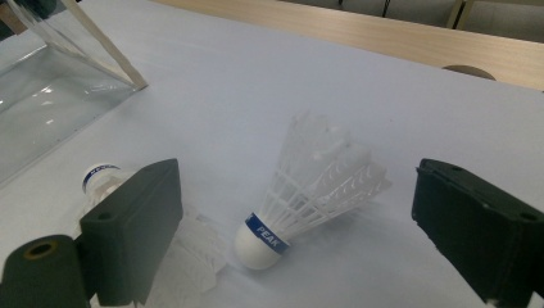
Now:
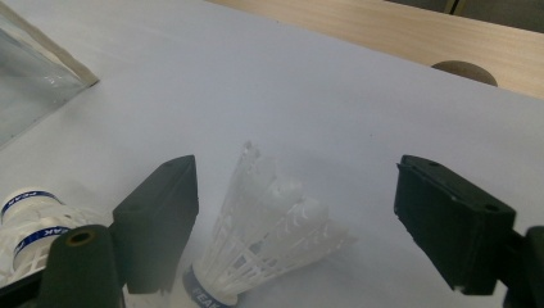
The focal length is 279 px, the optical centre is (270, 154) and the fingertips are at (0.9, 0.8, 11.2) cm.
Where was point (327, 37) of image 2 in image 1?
[346, 46]
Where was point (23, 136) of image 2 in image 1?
[86, 130]
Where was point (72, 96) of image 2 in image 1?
[125, 98]
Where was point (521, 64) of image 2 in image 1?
[516, 66]
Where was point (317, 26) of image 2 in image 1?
[334, 40]
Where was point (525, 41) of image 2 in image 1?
[519, 48]
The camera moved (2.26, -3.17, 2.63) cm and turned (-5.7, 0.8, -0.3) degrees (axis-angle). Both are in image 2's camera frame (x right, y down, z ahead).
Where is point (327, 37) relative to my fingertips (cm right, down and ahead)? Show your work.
Same point in image 1: (346, 46)
Lens distortion: small
With the camera's turn undone = (346, 46) rotated by (5.7, -0.8, 0.3) degrees = (346, 14)
Disparity in y = 14 - 37 = -23 px
Pixels from centre = 14 - 154 = -140 px
Depth = (focal length × move down - pixels from centre × move ahead) / disparity = (279 × (-3.17) - (-140) × 2.63) / (-23) = (-884.43 - (-368.2)) / (-23) = -516.23 / (-23) = 22.4 cm
Right of the camera = (x - centre x) × depth / focal length = (327 - 270) × 22.4 / 279 = 4.6 cm
Down from the camera = (y - centre y) × depth / focal length = (37 - 154) × 22.4 / 279 = -9.4 cm
Offset = (right, down, depth) - fingertips = (4.6, -9.4, 22.4) - (0.9, 0.8, 11.2) = (3.7, -10.2, 11.2) cm
Is that point where the fingertips would close? no
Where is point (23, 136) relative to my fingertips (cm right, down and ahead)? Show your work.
Same point in image 1: (86, 130)
Lens distortion: small
With the camera's turn undone = (86, 130) rotated by (5.7, -0.8, 0.3) degrees = (78, 100)
Disparity in x = 78 - 23 = 55 px
Pixels from centre = 78 - 270 = -192 px
Depth = (focal length × move right - pixels from centre × move ahead) / disparity = (279 × 2.26 - (-192) × 2.63) / 55 = (630.54 - (-504.96)) / 55 = 1135.5 / 55 = 20.6 cm
Right of the camera ≈ -18.4 cm
Down from the camera ≈ -1.3 cm
Offset = (right, down, depth) - fingertips = (-18.4, -1.3, 20.6) - (0.9, 0.8, 11.2) = (-19.3, -2.1, 9.4) cm
Is that point where the fingertips would close? no
